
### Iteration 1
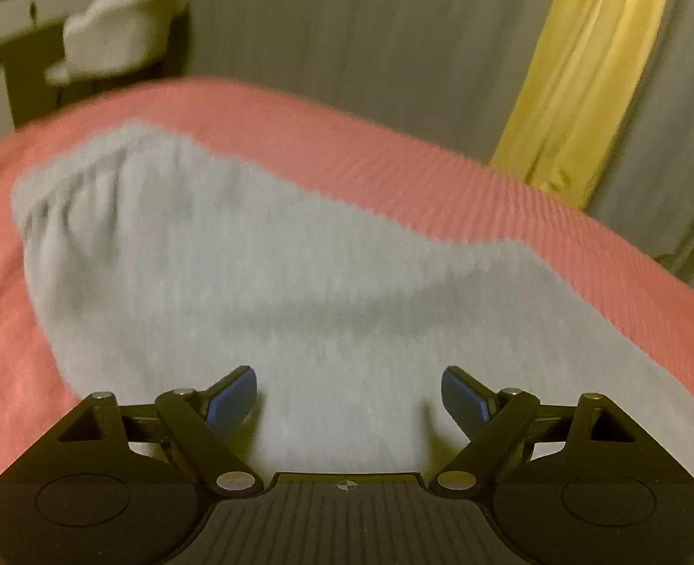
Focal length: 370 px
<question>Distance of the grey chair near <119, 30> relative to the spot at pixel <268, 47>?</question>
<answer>512 mm</answer>
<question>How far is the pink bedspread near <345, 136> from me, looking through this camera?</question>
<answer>444 mm</answer>
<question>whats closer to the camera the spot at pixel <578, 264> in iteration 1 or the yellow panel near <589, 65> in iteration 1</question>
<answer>The spot at pixel <578, 264> in iteration 1</answer>
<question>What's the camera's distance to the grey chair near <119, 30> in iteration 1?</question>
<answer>801 mm</answer>

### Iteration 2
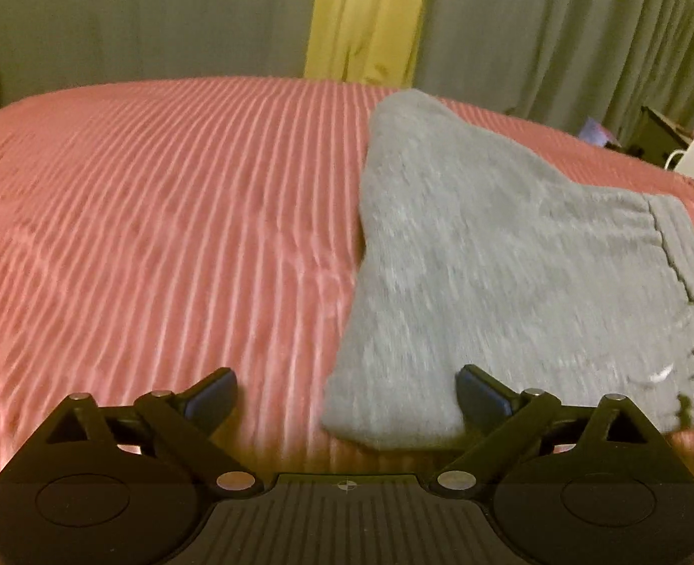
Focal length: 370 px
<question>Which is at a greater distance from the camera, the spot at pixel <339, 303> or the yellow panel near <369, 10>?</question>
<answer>The yellow panel near <369, 10></answer>
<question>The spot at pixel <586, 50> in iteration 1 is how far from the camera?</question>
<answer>713 mm</answer>
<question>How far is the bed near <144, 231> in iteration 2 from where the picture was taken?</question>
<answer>237 mm</answer>
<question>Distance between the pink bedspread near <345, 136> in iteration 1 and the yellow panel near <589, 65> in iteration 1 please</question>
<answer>832 mm</answer>
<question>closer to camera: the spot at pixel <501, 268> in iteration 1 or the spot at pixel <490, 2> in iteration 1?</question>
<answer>The spot at pixel <501, 268> in iteration 1</answer>
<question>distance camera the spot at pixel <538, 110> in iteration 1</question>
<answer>889 mm</answer>
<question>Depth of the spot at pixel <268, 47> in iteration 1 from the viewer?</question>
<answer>1067 mm</answer>
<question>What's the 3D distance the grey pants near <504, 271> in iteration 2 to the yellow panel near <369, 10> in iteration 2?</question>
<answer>1025 mm</answer>
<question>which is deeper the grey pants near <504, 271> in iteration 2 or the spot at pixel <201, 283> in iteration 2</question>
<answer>The spot at pixel <201, 283> in iteration 2</answer>
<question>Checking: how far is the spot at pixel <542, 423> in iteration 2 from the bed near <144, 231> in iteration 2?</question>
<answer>259 mm</answer>
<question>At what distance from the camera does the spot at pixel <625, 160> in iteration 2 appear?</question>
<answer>502 mm</answer>
